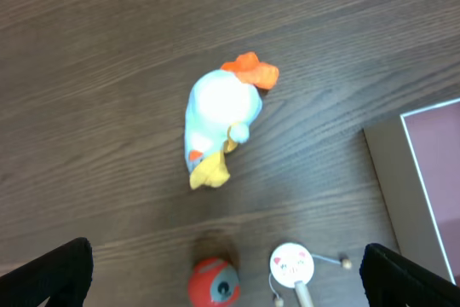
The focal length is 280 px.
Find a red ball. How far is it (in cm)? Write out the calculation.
Position in the image: (213, 286)
Endpoints: (189, 282), (238, 282)
Size in pixels = 238 - 189 = 49 px
Physical size ≈ 5.3 cm
Distance = focal length * physical size / size in pixels = 280 * 5.3 / 49 = 30.3 cm
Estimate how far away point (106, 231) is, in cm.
36.3
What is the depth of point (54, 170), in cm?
37.5
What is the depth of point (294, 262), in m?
0.322
